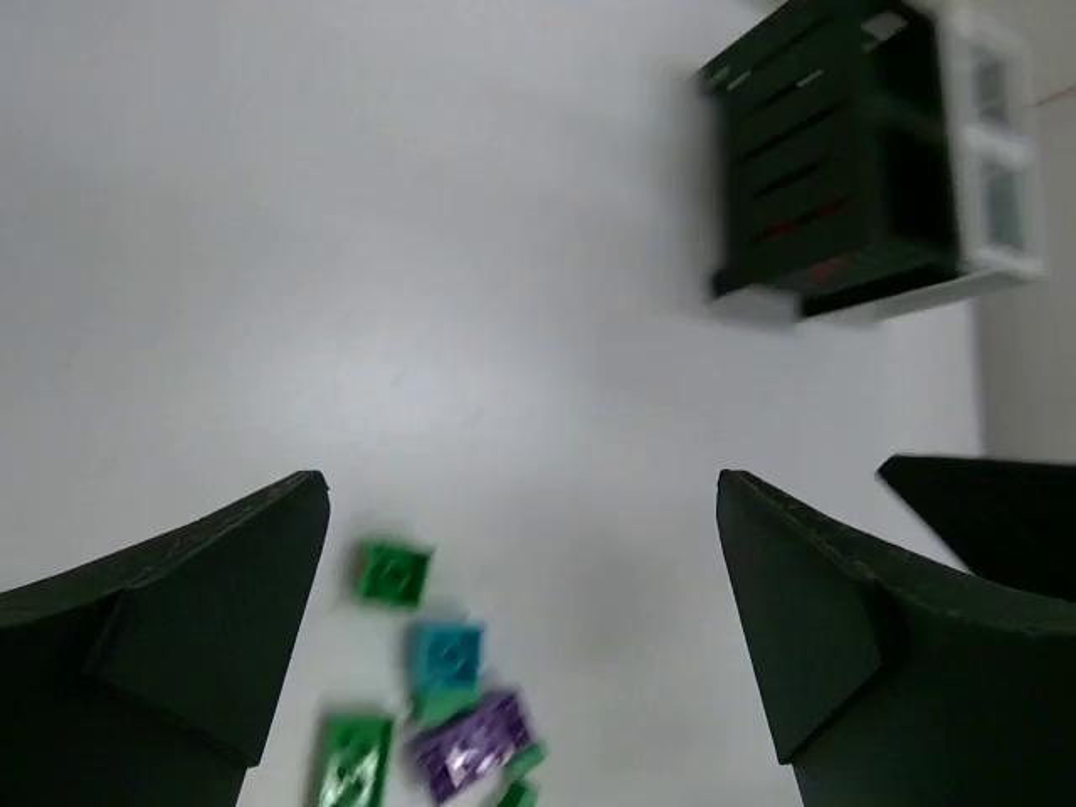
**What's the green brick at <394, 570>'s width? (in cm)**
Probably around 3.3 cm.

**Which is farther away in this picture, the black bin or the teal brick at <448, 654>?**
My answer is the black bin.

**What distance is the green brick at <394, 570> from the camera at? (in cm)**
32.7 cm or so.

**How far do you reckon the green brick at <394, 570> is from the purple brick at <478, 745>? (in cm)**
My estimate is 10.2 cm.

